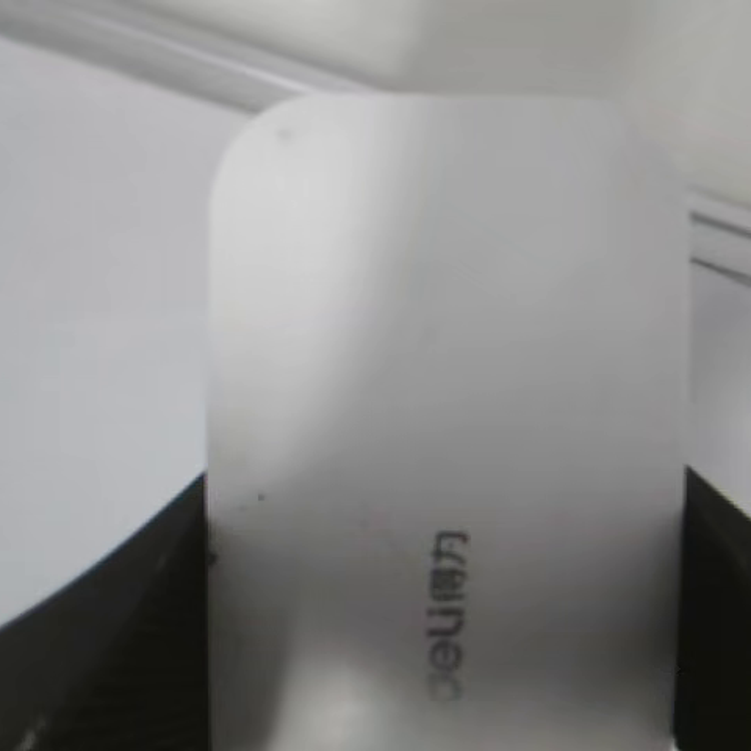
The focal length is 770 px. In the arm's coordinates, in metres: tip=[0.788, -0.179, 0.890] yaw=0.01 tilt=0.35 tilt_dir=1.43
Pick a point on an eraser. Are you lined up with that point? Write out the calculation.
Eraser: pixel (443, 424)
Going straight down, the gripper lands at: (442, 508)
Offset right in the image ≈ -0.002 m
Offset up in the image ≈ 0.018 m
Image right, in the arm's axes = (cos(yaw), sin(yaw)) = (cos(0.01), sin(0.01)) = (1.000, 0.010)
Image up, in the arm's axes = (-sin(yaw), cos(yaw)) = (-0.010, 1.000)
Move = offset right * image right + offset up * image up = -0.002 * (1.000, 0.010) + 0.018 * (-0.010, 1.000) = (-0.002, 0.018) m
Target = tip + move = (0.788, -0.179) + (-0.002, 0.018) = (0.786, -0.161) m
Length of the move = sqrt((-0.002)^2 + 0.018^2) = 0.018 m
Lined up (within 0.02 m)? 0.018 < 0.02, so yes
